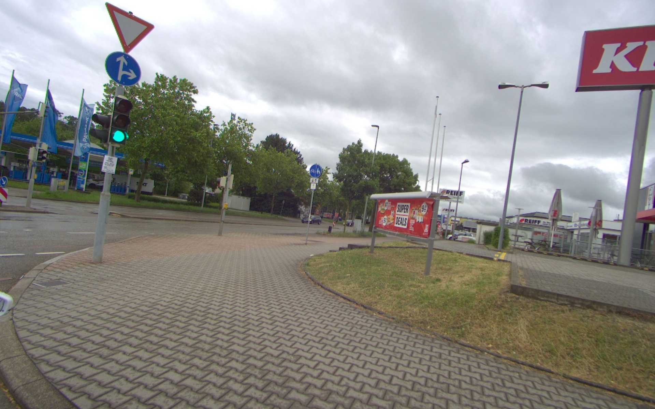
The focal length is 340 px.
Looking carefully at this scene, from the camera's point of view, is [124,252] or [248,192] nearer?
[124,252]

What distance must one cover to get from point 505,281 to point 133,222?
1690cm

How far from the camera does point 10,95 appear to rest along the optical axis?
31.0 metres

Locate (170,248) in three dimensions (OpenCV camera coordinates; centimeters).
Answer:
(-428, 91, 910)

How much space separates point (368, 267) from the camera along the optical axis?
7.61 meters

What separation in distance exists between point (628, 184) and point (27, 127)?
3968 inches

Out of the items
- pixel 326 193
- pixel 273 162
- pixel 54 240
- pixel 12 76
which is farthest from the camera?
pixel 326 193

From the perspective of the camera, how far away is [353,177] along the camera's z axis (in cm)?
2714

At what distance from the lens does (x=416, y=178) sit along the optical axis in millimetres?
34746

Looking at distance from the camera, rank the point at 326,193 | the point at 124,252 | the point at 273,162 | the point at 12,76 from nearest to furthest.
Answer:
the point at 124,252, the point at 12,76, the point at 273,162, the point at 326,193

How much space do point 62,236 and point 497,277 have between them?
1143 centimetres

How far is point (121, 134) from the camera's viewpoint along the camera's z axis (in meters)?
6.14

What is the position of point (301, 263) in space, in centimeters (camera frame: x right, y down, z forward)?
(-74, 130, 904)

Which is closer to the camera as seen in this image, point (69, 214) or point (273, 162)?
point (69, 214)

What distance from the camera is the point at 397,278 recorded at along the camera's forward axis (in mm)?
6607

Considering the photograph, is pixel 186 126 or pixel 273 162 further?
pixel 273 162

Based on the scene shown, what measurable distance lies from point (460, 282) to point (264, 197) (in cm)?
6971

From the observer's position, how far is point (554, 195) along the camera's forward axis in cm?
2321

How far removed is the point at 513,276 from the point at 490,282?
18.4 inches

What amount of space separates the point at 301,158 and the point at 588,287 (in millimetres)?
68426

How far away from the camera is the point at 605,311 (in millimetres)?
4521

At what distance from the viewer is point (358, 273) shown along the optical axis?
718 cm

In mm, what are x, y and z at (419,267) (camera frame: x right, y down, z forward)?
(2061, 1191, 7693)
